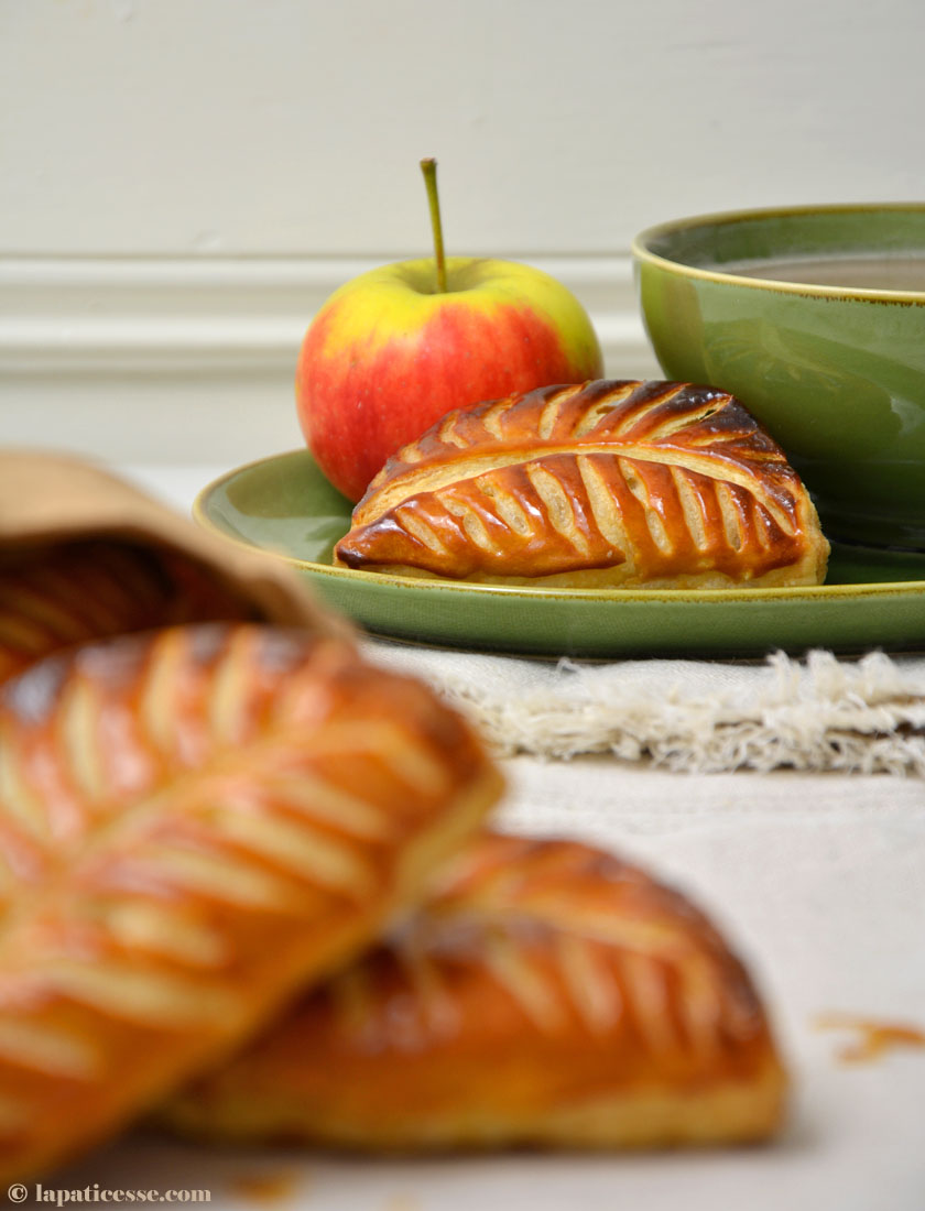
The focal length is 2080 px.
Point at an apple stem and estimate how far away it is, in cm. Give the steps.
Pixel: (435, 220)
Edge pixels: (427, 156), (443, 293)
Span in the image = sqrt((443 - 427)**2 + (293 - 156)**2) = 138 px
True span ~ 3.2 cm
Distance = focal length * true span / span in the image = 2080 * 3.2 / 138 = 48.2 cm
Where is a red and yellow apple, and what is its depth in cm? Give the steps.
Pixel: (428, 355)
Edge pixels: (298, 408), (574, 297)
Span in the image = sqrt((574 - 298)**2 + (408 - 297)**2) = 297 px
True span ~ 6.8 cm
Distance = focal length * true span / span in the image = 2080 * 6.8 / 297 = 47.6 cm
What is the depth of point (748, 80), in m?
0.58
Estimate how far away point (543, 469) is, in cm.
41.4
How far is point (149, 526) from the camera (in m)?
0.32
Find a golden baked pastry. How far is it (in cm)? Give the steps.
Pixel: (515, 1024)
Edge pixels: (167, 1105), (753, 990)
Span in the image = sqrt((753 - 167)**2 + (1105 - 990)**2) = 597 px
True span ~ 8.0 cm
Distance = focal length * true span / span in the image = 2080 * 8.0 / 597 = 27.9 cm
